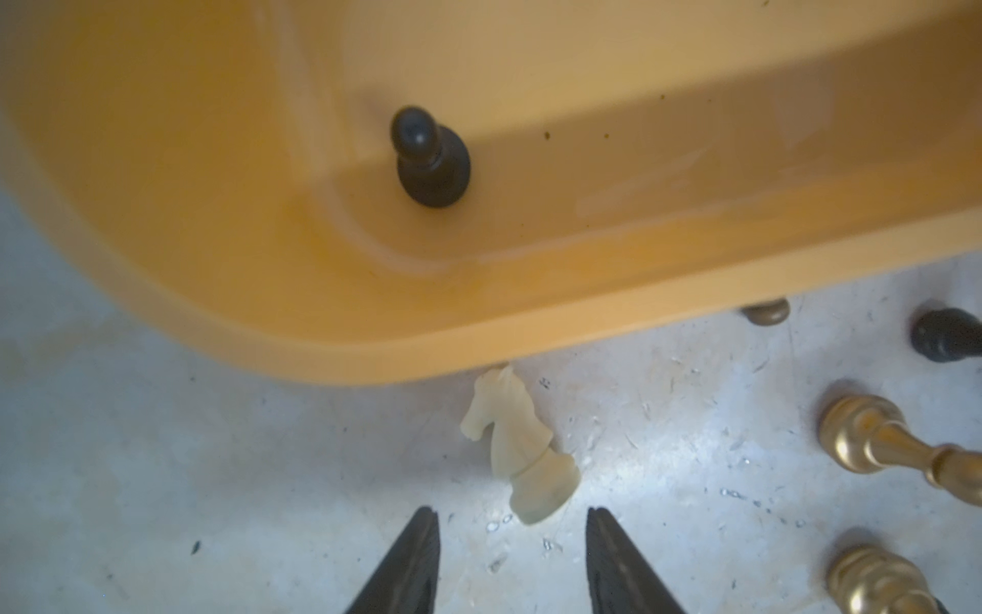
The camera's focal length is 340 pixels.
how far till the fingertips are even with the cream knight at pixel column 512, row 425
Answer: 0.020 m along the approach axis.
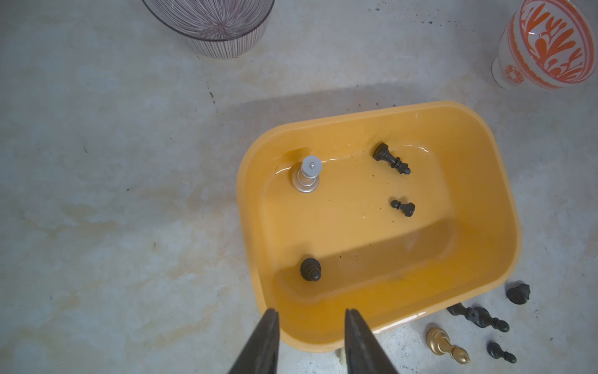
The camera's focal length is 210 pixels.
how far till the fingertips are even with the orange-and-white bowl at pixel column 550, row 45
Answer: 0.270 m along the approach axis.
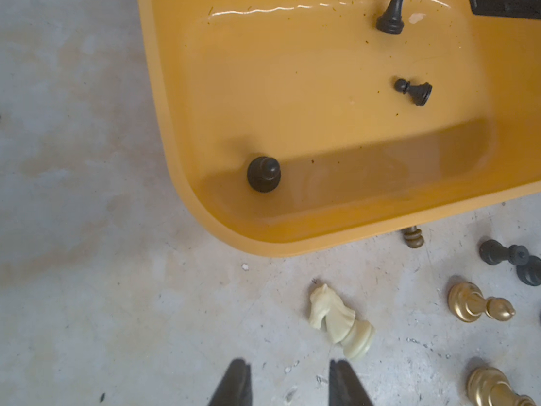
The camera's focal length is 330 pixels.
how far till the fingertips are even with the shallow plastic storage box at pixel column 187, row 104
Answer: 0.135 m along the approach axis.
